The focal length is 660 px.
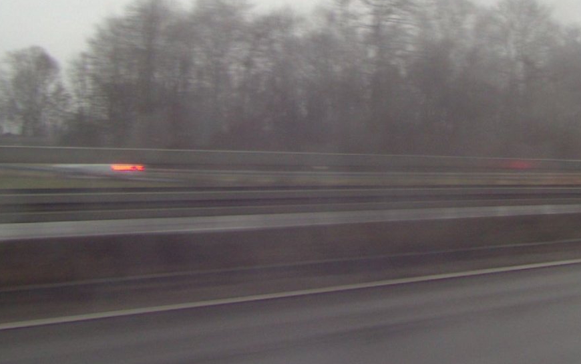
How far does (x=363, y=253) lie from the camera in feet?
29.2

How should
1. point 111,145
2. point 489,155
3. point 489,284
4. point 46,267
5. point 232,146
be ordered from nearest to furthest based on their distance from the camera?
point 46,267 → point 489,284 → point 111,145 → point 232,146 → point 489,155

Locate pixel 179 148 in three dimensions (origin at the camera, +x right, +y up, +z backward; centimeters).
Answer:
(-143, 42, -855)

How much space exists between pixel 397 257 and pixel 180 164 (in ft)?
10.4

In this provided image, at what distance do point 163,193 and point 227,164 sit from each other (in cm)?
107

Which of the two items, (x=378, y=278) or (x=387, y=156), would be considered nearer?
(x=378, y=278)

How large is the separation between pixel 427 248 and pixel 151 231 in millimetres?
3901

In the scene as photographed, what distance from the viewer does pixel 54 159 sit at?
774 centimetres

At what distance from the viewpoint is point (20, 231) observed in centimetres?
756

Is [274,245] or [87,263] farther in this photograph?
[274,245]

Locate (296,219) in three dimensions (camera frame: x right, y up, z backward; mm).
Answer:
(102, -528, -9795)

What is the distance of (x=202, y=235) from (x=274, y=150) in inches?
59.7

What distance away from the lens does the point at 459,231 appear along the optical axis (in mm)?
10337

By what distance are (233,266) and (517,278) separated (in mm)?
3425

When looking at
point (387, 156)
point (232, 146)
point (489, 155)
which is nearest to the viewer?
point (232, 146)

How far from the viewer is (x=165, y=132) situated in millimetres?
8535

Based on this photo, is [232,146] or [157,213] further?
[232,146]

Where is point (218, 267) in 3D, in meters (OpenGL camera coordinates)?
(-0.84, -0.96, -7.72)

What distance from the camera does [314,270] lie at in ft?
27.2

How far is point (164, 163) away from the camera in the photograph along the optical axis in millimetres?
8384

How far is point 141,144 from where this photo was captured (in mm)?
8293

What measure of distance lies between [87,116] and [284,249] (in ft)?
9.52

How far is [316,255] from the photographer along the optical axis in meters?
8.63
